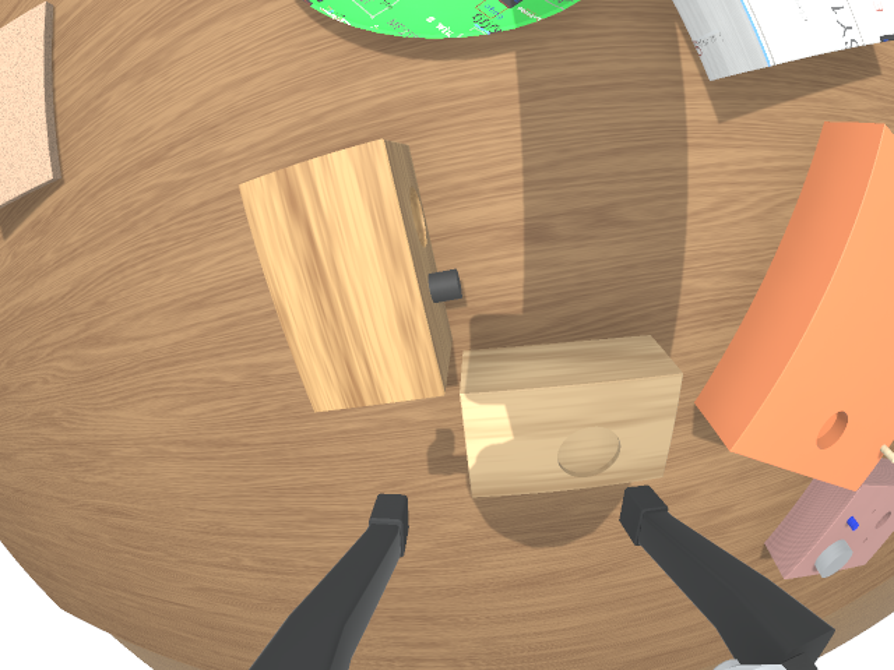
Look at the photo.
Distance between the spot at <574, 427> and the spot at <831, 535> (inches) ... 11.4 inches
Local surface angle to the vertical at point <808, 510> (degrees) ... 0°
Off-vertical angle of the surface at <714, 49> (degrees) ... 0°
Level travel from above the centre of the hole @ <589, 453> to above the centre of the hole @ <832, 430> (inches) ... 6.4 inches
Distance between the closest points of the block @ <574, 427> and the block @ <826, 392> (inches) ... 1.4 inches
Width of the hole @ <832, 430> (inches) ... 1.1 inches
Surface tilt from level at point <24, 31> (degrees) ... 20°
